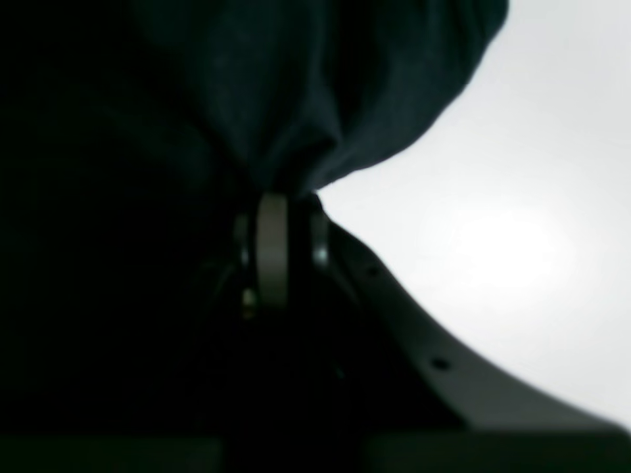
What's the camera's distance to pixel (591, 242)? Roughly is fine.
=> The depth is 20cm.
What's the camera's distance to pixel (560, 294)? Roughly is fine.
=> The depth is 20cm.
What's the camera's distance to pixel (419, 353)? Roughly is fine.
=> The depth is 6cm.
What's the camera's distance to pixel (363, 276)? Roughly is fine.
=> The depth is 8cm.
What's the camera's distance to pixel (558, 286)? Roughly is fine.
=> The depth is 20cm.
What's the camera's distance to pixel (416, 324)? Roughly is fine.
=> The depth is 7cm.
